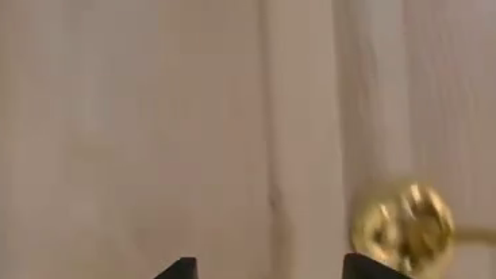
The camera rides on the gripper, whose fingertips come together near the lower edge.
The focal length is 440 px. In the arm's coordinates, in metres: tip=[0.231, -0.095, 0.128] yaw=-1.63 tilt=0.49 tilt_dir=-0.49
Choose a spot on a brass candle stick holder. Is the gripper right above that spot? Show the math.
Brass candle stick holder: at (402, 228)
Spot straight below the gripper: (192, 251)
Error right in the picture ≈ 0.125 m
Error up in the picture ≈ 0.012 m
Picture right, in the arm's axes = (cos(yaw), sin(yaw)) = (cos(-1.63), sin(-1.63)) = (-0.059, -0.998)
Picture up, in the arm's axes = (-sin(yaw), cos(yaw)) = (0.998, -0.059)
Move = error right × picture right + error up × picture up = 0.125 × (-0.059, -0.998) + 0.012 × (0.998, -0.059) = (0.005, -0.125) m
New position = tip + move = (0.231, -0.095) + (0.005, -0.125) = (0.236, -0.220) m
Distance to move = √(0.005² + (-0.125)²) = 0.125 m
Lined up (within 0.02 m)? 0.125 ≥ 0.02, so no
